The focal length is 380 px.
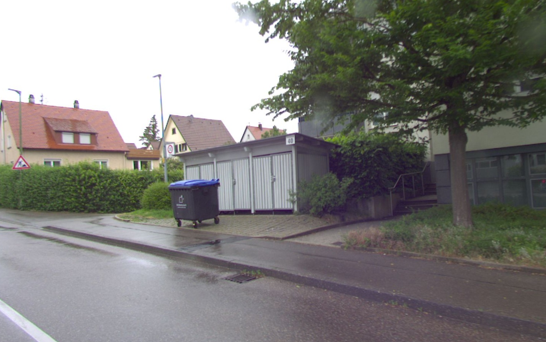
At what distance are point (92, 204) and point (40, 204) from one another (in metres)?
2.44

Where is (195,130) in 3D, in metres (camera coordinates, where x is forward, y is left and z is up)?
(54.56, 11.04, 5.50)

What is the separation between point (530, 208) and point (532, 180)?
1.45 m

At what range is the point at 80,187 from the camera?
19.8 meters

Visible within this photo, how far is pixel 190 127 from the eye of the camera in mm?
54639

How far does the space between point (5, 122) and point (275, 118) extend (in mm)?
41169

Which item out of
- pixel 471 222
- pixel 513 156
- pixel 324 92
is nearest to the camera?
pixel 471 222

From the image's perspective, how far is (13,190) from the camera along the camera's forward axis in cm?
2053

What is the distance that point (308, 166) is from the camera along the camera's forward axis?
1140cm

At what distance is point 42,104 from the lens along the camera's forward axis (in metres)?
43.7

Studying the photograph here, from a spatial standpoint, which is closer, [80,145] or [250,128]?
[80,145]

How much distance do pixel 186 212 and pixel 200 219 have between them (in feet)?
1.42

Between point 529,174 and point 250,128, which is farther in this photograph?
point 250,128

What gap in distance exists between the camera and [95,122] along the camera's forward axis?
147 ft

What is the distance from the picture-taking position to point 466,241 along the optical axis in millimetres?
6407

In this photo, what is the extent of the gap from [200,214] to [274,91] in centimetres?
387

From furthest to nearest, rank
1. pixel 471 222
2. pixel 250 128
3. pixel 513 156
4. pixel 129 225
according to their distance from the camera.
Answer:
pixel 250 128 → pixel 129 225 → pixel 513 156 → pixel 471 222

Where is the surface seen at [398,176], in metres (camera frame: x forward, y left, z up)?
(13.18, -4.42, -0.20)

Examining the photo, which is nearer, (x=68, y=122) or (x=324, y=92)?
(x=324, y=92)

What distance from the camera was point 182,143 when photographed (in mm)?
52496

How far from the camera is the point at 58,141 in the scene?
39.1 m

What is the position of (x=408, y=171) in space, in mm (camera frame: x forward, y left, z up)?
(14016, -5079, -5)

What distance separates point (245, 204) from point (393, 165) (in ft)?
17.1
